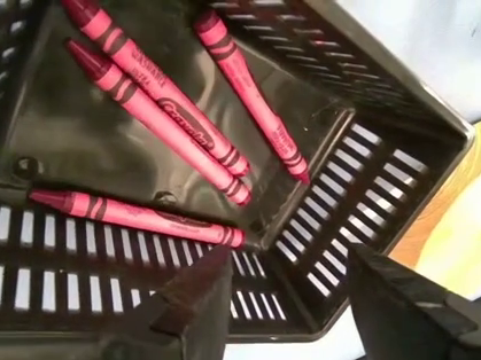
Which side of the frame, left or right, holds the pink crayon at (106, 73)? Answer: left
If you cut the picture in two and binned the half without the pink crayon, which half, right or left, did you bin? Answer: right
